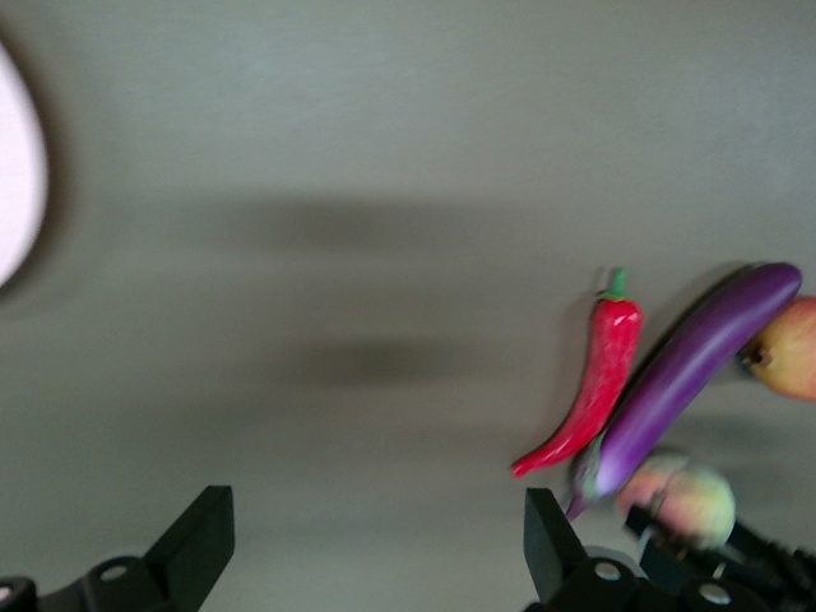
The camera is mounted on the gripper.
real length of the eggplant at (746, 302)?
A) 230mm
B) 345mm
A)
